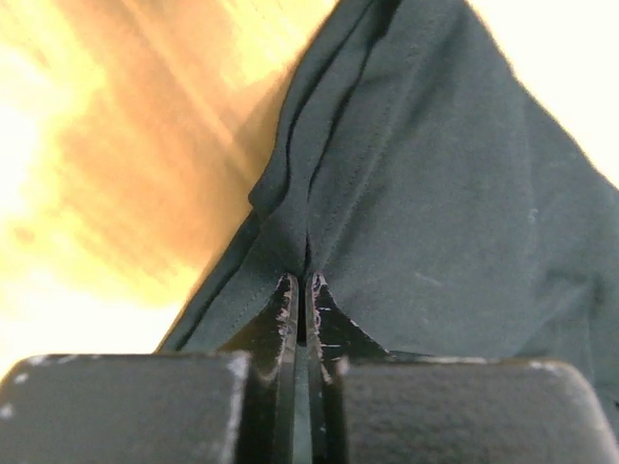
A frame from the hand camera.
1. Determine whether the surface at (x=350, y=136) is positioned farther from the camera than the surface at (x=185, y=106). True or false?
True.
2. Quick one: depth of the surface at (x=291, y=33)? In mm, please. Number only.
137
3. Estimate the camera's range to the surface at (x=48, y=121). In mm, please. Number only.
115
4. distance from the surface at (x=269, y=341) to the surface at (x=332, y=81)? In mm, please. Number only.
100
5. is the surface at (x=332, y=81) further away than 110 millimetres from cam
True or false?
True.
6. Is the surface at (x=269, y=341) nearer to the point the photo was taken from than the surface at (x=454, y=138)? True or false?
True.
